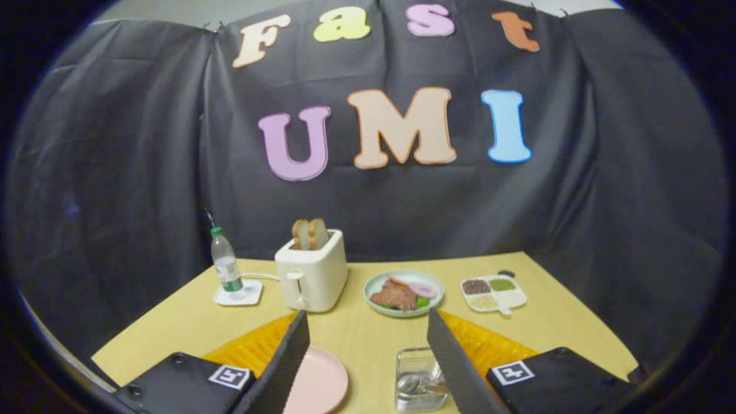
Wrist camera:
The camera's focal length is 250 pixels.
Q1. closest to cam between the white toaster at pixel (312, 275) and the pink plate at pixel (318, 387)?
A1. pink plate

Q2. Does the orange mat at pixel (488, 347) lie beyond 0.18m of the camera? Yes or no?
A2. No.

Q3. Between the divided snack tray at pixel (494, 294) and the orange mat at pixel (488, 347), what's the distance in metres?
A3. 0.542

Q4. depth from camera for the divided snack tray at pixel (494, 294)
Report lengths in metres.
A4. 0.530

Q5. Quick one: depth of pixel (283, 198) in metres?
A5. 0.920

